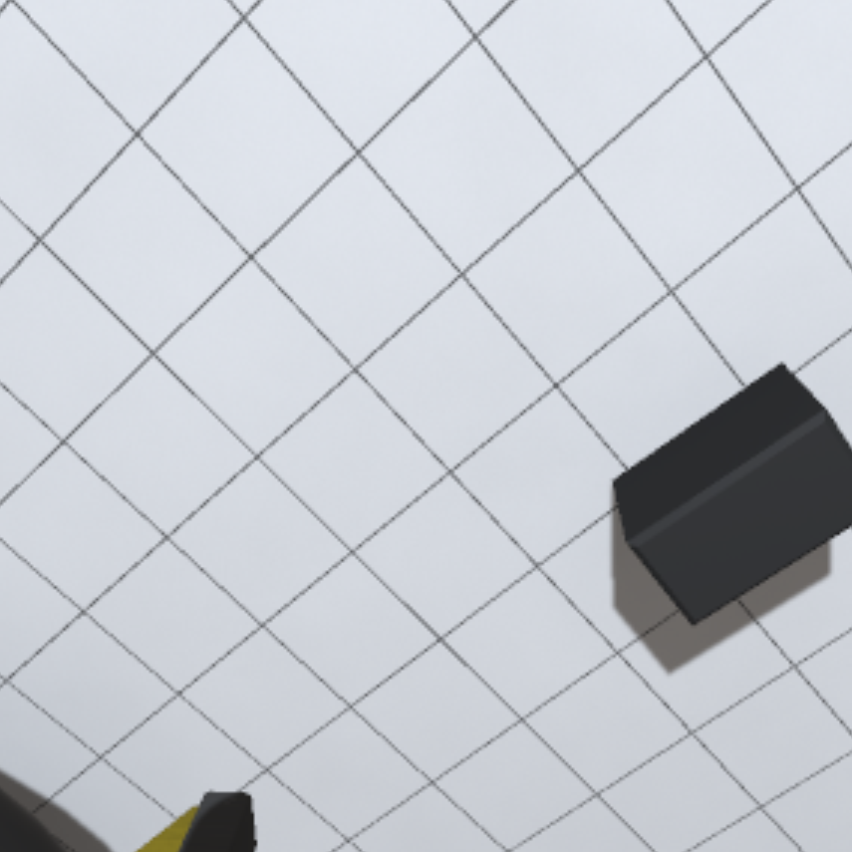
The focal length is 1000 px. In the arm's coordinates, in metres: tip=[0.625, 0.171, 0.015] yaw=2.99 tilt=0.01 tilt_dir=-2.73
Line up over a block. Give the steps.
Block: pixel (742, 494)
Spot straight below the gripper: (560, 489)
Gap right in the picture ≈ 0.028 m
Gap up in the picture ≈ 0.013 m
Picture right, in the arm's axes = (cos(yaw), sin(yaw)) = (cos(2.99), sin(2.99)) = (-0.989, 0.151)
Picture up, in the arm's axes = (-sin(yaw), cos(yaw)) = (-0.151, -0.989)
Move = gap right × picture right + gap up × picture up = 0.028 × (-0.989, 0.151) + 0.013 × (-0.151, -0.989) = (-0.030, -0.009) m
Goal = tip + move = (0.625, 0.171) + (-0.030, -0.009) = (0.595, 0.162) m
Distance to move = √((-0.030)² + (-0.009)²) = 0.031 m
Already lined up (within 0.02 m)? 0.031 ≥ 0.02, so no
